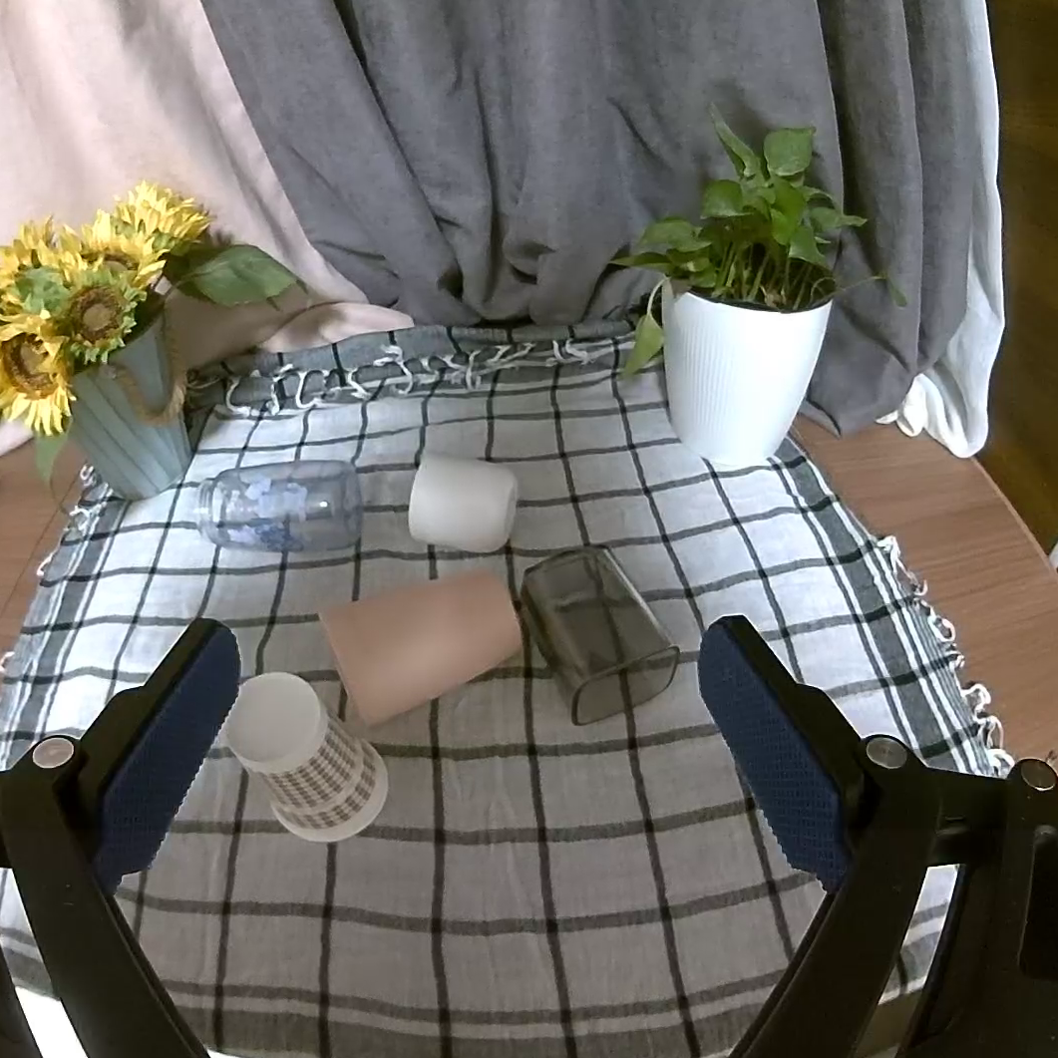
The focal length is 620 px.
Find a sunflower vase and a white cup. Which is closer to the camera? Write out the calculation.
Sunflower vase: pixel (130, 415), depth ≈ 47.2 cm
White cup: pixel (463, 506), depth ≈ 41.5 cm
Depths: 41.5 < 47.2
Closer: white cup
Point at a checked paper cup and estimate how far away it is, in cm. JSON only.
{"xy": [310, 768], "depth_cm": 24.9}
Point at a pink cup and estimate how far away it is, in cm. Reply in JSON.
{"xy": [426, 644], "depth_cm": 32.4}
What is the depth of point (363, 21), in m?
0.414
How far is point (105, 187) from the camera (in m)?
0.492
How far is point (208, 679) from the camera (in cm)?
9.7
